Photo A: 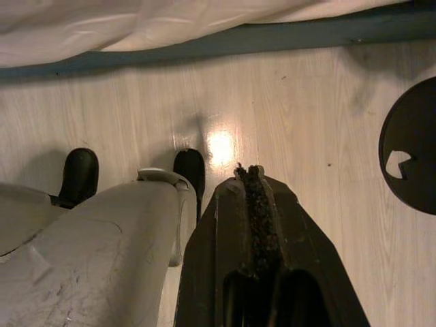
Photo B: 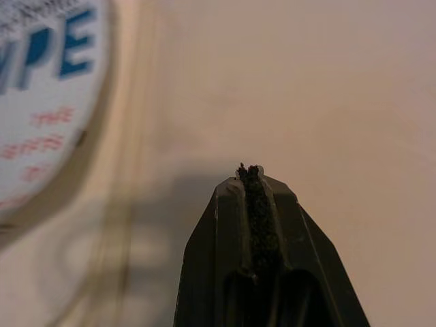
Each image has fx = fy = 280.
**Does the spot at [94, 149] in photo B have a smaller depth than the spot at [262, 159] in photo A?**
Yes

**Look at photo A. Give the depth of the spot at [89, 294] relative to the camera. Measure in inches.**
4.0

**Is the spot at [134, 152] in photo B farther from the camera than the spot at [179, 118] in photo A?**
No

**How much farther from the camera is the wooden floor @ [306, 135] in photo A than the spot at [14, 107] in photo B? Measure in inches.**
19.4

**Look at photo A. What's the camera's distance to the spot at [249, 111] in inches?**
24.4

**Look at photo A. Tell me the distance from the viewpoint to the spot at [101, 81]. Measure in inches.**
23.6

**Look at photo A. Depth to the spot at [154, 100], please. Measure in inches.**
23.9

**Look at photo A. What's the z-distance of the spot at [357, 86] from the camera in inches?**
24.7

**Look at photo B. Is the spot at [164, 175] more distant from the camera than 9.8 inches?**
No

